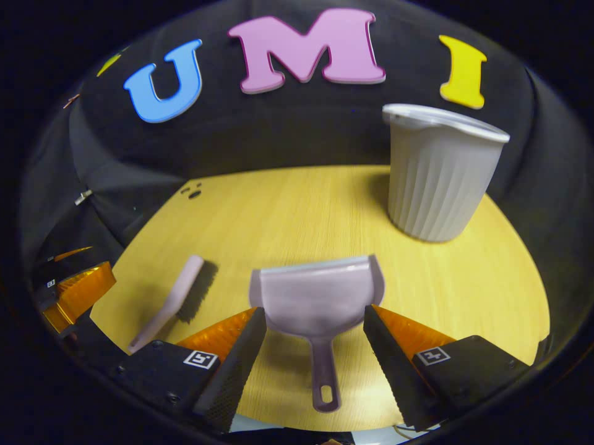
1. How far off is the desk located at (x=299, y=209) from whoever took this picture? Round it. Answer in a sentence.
That's 0.52 metres.
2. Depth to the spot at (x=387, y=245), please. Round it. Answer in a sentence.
That's 0.38 metres.
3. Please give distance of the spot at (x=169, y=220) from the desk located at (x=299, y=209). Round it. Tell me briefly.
Best guess: 0.46 metres.
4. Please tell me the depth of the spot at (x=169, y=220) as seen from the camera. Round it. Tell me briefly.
0.59 metres.
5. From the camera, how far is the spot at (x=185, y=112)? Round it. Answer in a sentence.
That's 0.41 metres.
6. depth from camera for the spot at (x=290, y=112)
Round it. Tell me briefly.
Looks like 0.42 metres.
